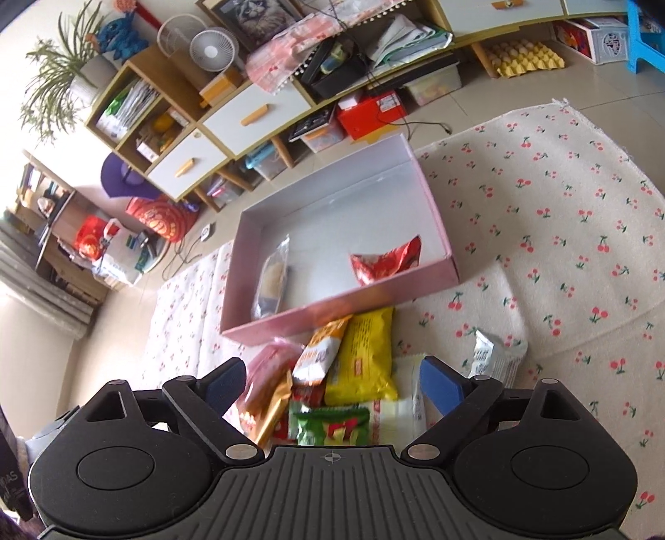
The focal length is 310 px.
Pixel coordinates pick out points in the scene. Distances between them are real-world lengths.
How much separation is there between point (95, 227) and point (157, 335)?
1447 millimetres

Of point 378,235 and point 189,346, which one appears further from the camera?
point 189,346

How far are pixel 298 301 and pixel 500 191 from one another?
0.248 meters

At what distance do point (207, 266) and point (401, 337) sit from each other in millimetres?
375

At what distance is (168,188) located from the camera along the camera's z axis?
3.889 ft

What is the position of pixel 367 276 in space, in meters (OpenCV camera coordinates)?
(0.028, -0.009, 0.265)

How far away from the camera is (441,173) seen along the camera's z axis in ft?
1.077

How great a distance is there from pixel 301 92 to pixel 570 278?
38.70 inches

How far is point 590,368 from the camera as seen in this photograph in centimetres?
16.3

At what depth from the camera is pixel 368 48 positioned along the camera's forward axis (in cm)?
81.8

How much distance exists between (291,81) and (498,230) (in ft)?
2.962

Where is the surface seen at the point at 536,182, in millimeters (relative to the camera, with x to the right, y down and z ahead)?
(206, -105, 254)

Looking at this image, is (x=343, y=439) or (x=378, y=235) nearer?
(x=343, y=439)

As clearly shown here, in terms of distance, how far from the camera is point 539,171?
0.843 ft

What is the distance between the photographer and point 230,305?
1.138ft

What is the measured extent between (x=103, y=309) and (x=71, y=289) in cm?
35.1

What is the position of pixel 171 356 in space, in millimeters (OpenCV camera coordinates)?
(-265, 114, 448)

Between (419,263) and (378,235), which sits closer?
(419,263)

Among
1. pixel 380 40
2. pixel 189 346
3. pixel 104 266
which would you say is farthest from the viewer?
pixel 104 266

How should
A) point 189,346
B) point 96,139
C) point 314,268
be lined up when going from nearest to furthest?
point 314,268
point 189,346
point 96,139

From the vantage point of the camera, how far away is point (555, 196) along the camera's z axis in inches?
9.29

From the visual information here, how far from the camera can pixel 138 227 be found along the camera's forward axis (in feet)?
5.096

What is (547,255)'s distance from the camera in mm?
221
